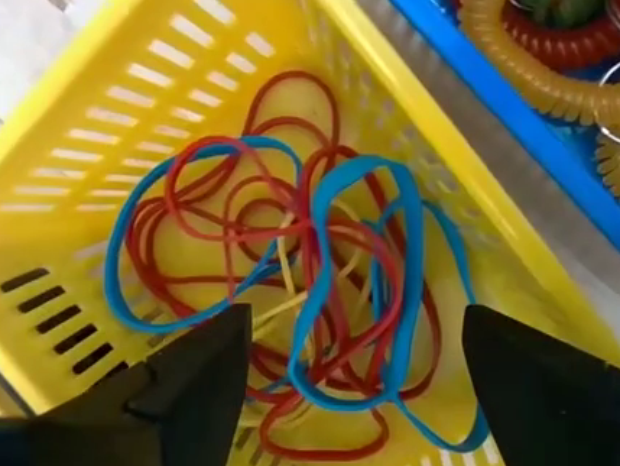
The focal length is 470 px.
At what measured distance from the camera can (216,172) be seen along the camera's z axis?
146mm

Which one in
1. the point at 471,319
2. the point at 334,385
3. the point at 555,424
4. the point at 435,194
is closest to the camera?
the point at 555,424

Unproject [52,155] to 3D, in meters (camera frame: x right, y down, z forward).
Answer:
(-0.060, -0.018, 0.111)

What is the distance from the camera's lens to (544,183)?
13.4cm

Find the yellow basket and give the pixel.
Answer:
(26, 197)

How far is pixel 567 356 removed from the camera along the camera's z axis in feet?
0.248

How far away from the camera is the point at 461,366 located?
14.3 cm

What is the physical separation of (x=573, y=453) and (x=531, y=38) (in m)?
0.095

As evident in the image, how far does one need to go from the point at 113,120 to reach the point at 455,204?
85 millimetres

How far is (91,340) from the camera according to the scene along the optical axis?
13.2 cm

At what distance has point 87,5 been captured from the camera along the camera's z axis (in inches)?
5.92

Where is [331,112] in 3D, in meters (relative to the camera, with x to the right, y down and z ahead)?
(0.006, -0.035, 0.138)

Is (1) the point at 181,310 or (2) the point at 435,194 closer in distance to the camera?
(2) the point at 435,194

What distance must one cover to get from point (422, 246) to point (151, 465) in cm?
8.8

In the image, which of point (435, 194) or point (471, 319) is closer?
point (471, 319)

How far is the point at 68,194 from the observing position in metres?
0.129

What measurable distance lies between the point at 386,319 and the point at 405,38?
0.079 m

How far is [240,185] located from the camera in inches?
5.81
